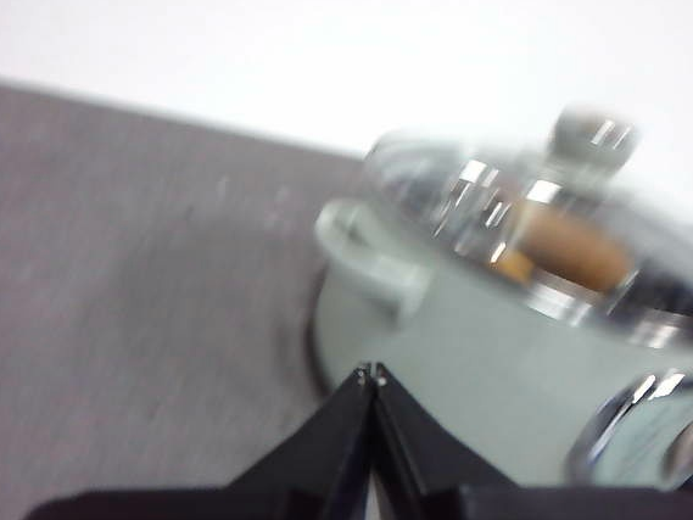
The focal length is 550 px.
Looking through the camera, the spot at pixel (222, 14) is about 70 cm away.
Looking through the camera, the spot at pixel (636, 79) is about 83 cm away.
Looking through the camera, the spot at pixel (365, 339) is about 29 cm away.
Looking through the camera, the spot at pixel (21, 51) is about 68 cm away.
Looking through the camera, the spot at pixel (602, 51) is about 80 cm away.
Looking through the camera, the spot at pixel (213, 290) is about 42 cm away.
